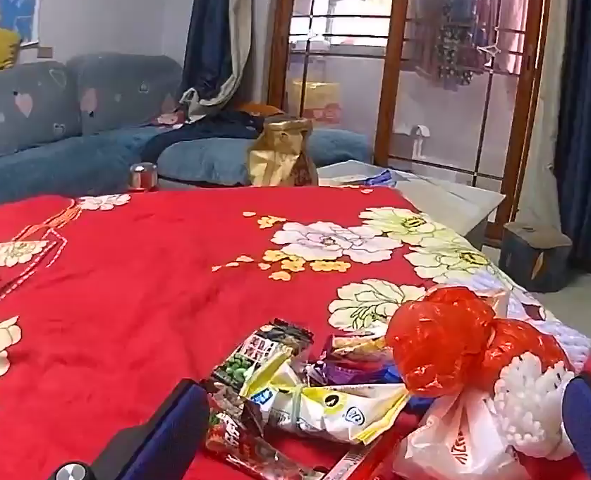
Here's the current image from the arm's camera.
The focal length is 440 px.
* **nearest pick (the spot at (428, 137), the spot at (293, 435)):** The spot at (293, 435)
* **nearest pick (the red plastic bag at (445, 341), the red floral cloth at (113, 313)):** The red plastic bag
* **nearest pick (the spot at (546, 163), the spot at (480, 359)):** The spot at (480, 359)
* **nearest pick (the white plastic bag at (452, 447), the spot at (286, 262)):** The white plastic bag at (452, 447)
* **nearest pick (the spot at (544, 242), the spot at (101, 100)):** The spot at (544, 242)
